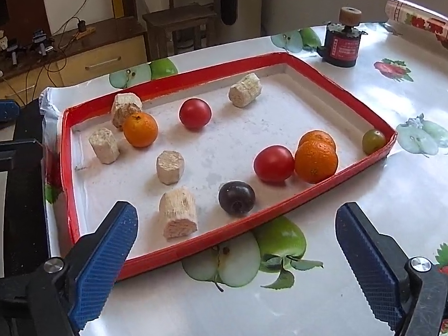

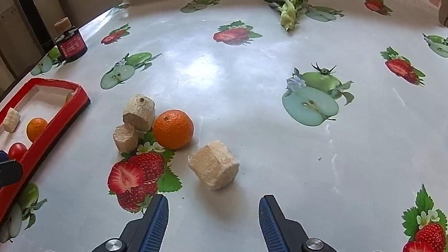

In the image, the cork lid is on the left.
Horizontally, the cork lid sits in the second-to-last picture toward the right.
